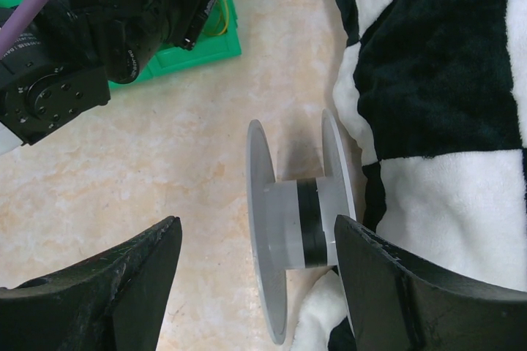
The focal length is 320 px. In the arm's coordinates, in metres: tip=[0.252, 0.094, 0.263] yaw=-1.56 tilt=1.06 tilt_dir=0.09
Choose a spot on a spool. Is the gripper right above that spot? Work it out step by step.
Spool: pixel (296, 208)
Where the gripper would land: (279, 227)
Gap right in the picture ≈ 0.014 m
Gap up in the picture ≈ 0.016 m
Picture right, in the arm's axes = (cos(yaw), sin(yaw)) = (cos(-1.56), sin(-1.56)) = (0.011, -1.000)
Picture up, in the arm's axes = (-sin(yaw), cos(yaw)) = (1.000, 0.011)
Move = gap right × picture right + gap up × picture up = 0.014 × (0.011, -1.000) + 0.016 × (1.000, 0.011) = (0.016, -0.014) m
Goal = tip + move = (0.252, 0.094) + (0.016, -0.014) = (0.268, 0.080) m
Length of the move = √(0.016² + (-0.014)²) = 0.021 m
Lined up (within 0.02 m)? 0.021 ≥ 0.02, so no
